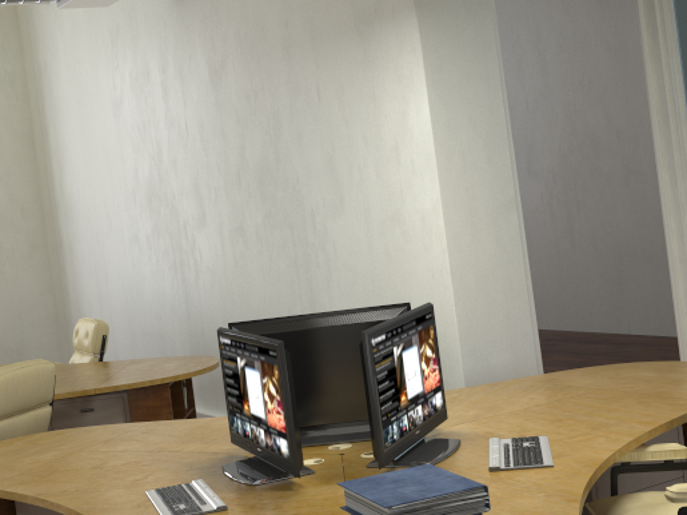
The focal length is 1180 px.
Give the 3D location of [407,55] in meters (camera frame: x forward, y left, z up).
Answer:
(6.75, -0.36, 1.15)

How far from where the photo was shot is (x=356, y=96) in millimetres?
7234

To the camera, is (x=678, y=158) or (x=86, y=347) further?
(x=86, y=347)

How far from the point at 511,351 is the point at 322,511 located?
306 cm

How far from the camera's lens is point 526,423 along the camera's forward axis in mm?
5116

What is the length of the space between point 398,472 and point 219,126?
5580 millimetres

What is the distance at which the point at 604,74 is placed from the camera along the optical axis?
11.9 m

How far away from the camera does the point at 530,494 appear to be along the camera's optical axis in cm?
404

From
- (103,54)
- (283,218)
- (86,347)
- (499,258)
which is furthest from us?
(103,54)

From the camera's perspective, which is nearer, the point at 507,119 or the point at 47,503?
the point at 47,503

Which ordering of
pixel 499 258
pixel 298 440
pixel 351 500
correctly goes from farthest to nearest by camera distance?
pixel 499 258 > pixel 298 440 > pixel 351 500

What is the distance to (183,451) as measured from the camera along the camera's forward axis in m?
5.31

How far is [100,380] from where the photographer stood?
25.8 ft

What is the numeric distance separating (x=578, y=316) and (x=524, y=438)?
8.10m

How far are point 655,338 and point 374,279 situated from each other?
17.1 ft

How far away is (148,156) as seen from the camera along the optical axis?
9.97 meters

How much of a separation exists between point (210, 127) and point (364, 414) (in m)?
4.25

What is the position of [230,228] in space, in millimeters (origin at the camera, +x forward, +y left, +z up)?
(8886, 861, 217)

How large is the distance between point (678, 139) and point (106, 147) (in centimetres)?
533

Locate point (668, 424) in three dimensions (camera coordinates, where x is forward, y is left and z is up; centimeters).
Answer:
(488, -128, -66)

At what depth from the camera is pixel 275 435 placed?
4.55m

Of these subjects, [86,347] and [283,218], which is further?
[86,347]

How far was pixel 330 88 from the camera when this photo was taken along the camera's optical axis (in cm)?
747
